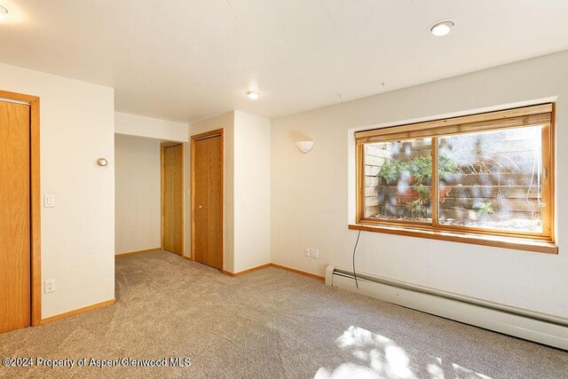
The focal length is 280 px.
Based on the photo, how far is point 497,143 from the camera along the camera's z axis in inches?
105

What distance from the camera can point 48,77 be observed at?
2635mm

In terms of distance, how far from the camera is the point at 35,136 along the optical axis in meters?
2.56

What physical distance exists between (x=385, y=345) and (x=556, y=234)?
168 cm

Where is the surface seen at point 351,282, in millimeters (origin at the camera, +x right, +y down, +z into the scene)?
(824, 1131, 3369)

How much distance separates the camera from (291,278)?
3869mm

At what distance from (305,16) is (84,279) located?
10.4ft

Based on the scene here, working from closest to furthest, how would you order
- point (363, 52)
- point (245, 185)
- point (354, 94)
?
point (363, 52), point (354, 94), point (245, 185)

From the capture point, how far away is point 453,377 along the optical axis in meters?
1.88

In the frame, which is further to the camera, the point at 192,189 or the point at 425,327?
the point at 192,189

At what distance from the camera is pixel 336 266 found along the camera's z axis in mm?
3594

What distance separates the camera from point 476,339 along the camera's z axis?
2314mm

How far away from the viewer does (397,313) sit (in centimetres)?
280

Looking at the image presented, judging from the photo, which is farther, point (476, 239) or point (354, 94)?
point (354, 94)

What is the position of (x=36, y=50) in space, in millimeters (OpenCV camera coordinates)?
(-1946, -1097, 2186)

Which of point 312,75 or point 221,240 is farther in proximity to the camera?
point 221,240

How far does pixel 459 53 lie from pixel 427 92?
2.12 ft

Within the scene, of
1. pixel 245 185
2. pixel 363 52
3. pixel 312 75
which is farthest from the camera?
pixel 245 185

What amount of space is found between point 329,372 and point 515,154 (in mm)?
2503

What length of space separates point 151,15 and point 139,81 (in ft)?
4.05

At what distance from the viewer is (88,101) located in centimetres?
288

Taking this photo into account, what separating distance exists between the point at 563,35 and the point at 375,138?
1.71 meters

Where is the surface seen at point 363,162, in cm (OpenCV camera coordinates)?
(103, -35, 361)
